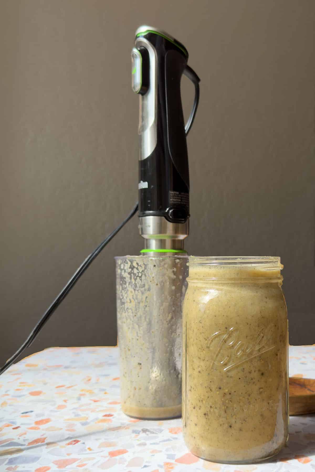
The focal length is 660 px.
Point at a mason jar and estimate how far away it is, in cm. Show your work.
Pixel: (235, 360)
Edge pixels: (235, 258), (235, 463)
Span in pixels = 463 - 258 = 205 px
Real span ≈ 17.0 cm
Depth = focal length * real span / span in pixels = 660 * 17.0 / 205 = 54.7 cm
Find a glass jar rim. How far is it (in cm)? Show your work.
Pixel: (237, 260)
Edge pixels: (189, 259), (282, 264)
Span in pixels = sqrt((282 - 189)^2 + (264 - 259)^2) = 93 px
Real span ≈ 8.0 cm
Depth = focal length * real span / span in pixels = 660 * 8.0 / 93 = 56.8 cm
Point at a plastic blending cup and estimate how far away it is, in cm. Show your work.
Pixel: (150, 333)
Edge pixels: (150, 257), (150, 418)
Span in pixels = 418 - 257 = 161 px
Real span ≈ 15.6 cm
Depth = focal length * real span / span in pixels = 660 * 15.6 / 161 = 64.0 cm
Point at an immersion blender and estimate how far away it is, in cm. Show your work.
Pixel: (158, 232)
Edge pixels: (150, 417), (164, 34)
Span in pixels = sqrt((164 - 150)^2 + (417 - 34)^2) = 383 px
Real span ≈ 37.9 cm
Depth = focal length * real span / span in pixels = 660 * 37.9 / 383 = 65.3 cm
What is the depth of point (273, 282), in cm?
56.2
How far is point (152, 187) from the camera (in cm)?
65.7
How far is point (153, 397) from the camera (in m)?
0.635
